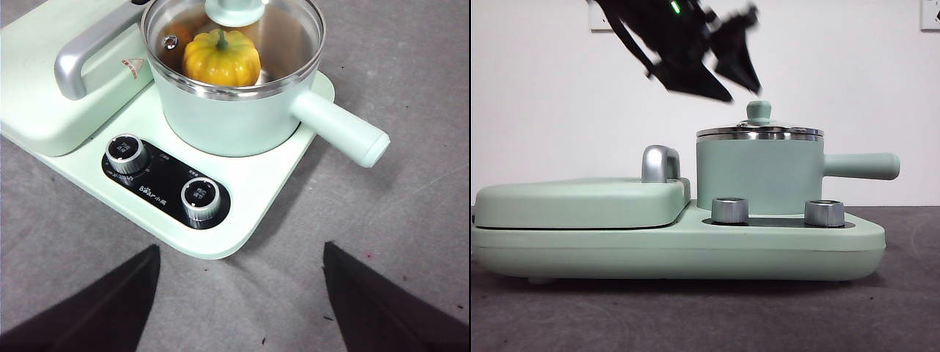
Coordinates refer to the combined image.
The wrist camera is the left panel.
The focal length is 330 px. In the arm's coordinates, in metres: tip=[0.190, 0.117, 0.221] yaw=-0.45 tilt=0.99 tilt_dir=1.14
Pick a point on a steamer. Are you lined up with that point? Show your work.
Steamer: at (228, 116)
Where the gripper would land if lowered vertically: (247, 343)
Error right in the image ~ -0.013 m
Error up in the image ~ 0.150 m
Image right, in the arm's axes = (cos(yaw), sin(yaw)) = (cos(-0.45), sin(-0.45)) = (0.900, -0.435)
Image up, in the arm's axes = (-sin(yaw), cos(yaw)) = (0.435, 0.900)
Move = error right * image right + error up * image up = -0.013 * (0.900, -0.435) + 0.150 * (0.435, 0.900) = (0.054, 0.141) m
Target = tip + move = (0.190, 0.117) + (0.054, 0.141) = (0.244, 0.258) m
Distance to move = sqrt(0.054**2 + 0.141**2) = 0.151 m
Lined up (within 0.02 m)? 0.151 >= 0.02, so no
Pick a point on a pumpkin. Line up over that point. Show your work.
Pumpkin: at (221, 59)
Where the gripper would land if lowered vertically: (247, 343)
Error right in the image ~ -0.021 m
Error up in the image ~ 0.232 m
Image right, in the arm's axes = (cos(yaw), sin(yaw)) = (cos(-0.45), sin(-0.45)) = (0.900, -0.435)
Image up, in the arm's axes = (-sin(yaw), cos(yaw)) = (0.435, 0.900)
Move = error right * image right + error up * image up = -0.021 * (0.900, -0.435) + 0.232 * (0.435, 0.900) = (0.082, 0.218) m
Target = tip + move = (0.190, 0.117) + (0.082, 0.218) = (0.272, 0.335) m
Distance to move = sqrt(0.082**2 + 0.218**2) = 0.233 m
Lined up before the move (within 0.02 m)? 0.233 >= 0.02, so no
